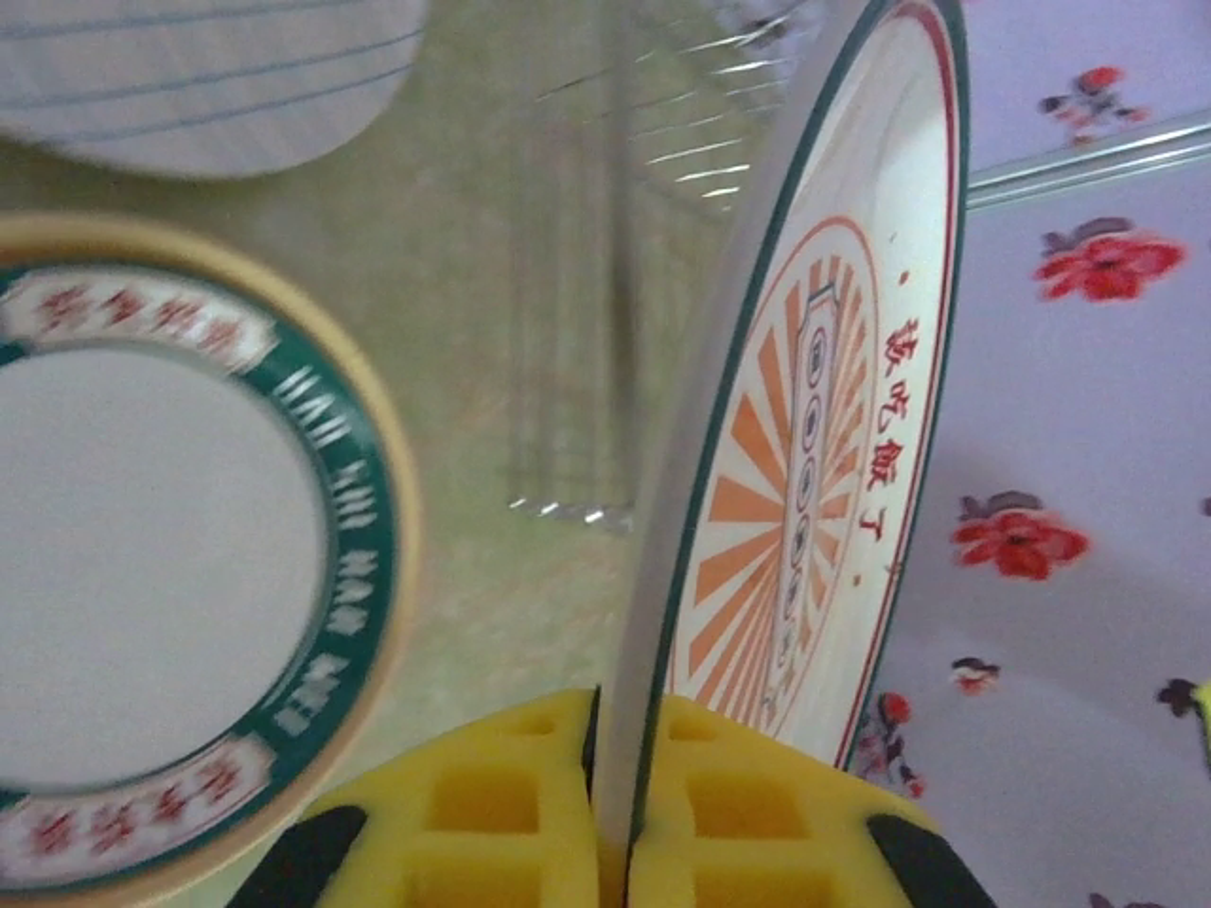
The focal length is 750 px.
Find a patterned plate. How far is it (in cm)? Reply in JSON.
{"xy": [209, 490], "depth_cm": 25.0}
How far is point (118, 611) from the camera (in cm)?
22.6
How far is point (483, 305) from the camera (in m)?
0.37
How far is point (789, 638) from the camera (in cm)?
16.7
